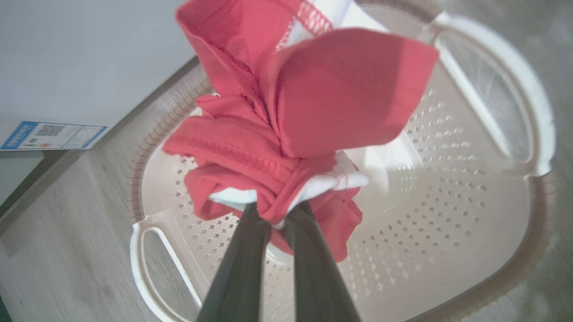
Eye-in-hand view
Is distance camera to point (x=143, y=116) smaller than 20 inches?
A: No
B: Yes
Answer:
B: Yes
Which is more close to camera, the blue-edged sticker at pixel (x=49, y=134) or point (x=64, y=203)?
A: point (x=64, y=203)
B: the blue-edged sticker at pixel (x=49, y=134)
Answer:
B: the blue-edged sticker at pixel (x=49, y=134)
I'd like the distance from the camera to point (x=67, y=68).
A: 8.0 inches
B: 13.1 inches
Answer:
A: 8.0 inches
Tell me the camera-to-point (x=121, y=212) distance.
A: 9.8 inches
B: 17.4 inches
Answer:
B: 17.4 inches
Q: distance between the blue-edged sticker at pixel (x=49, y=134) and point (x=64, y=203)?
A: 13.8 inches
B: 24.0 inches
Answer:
A: 13.8 inches
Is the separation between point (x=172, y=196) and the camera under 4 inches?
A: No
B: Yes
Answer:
A: No
